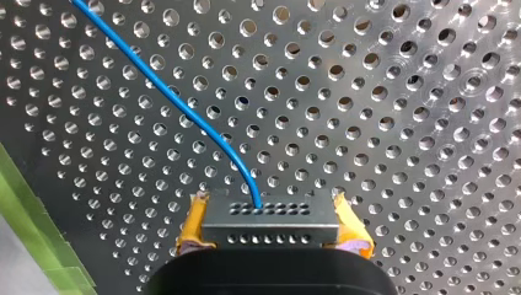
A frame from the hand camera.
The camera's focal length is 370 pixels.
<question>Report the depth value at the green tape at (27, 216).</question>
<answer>approx. 302 millimeters</answer>
